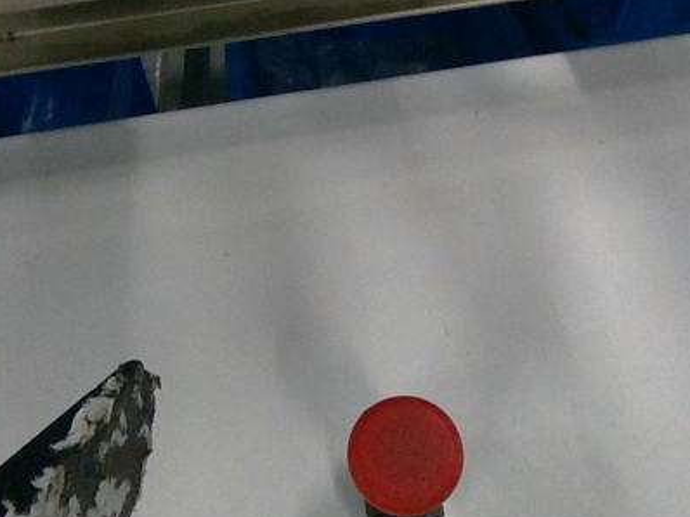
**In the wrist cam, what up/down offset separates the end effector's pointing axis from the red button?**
down: 11.0 cm

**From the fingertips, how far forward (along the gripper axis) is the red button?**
8.1 cm

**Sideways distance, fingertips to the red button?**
left: 0.3 cm

